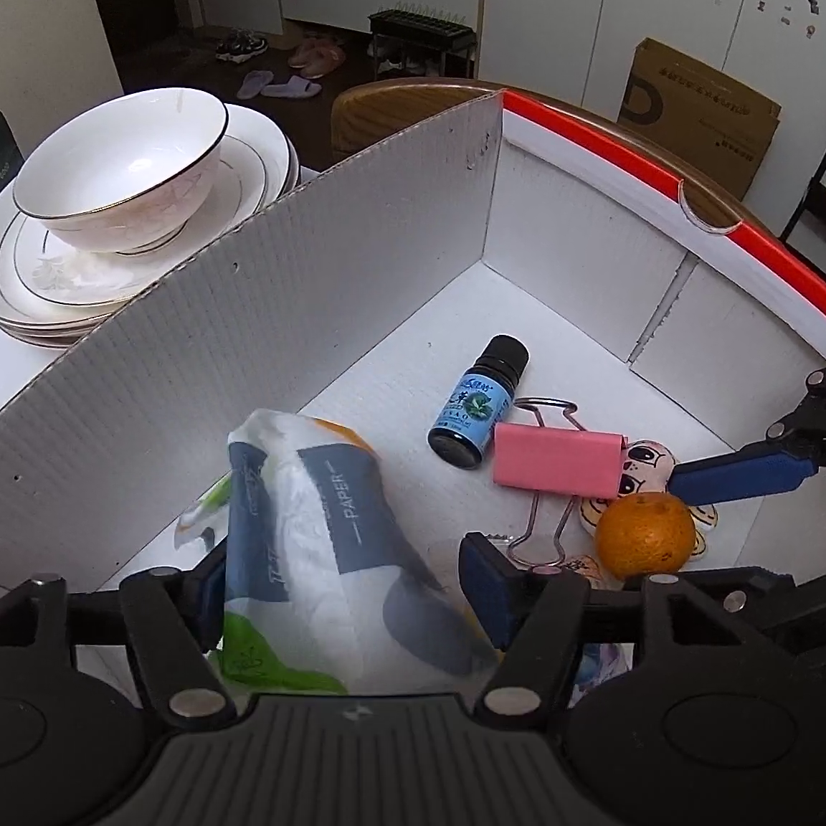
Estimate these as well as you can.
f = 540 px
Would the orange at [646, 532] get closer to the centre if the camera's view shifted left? no
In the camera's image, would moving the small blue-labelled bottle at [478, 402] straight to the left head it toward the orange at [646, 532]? no
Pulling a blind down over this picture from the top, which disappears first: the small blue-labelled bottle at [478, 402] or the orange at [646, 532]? the small blue-labelled bottle
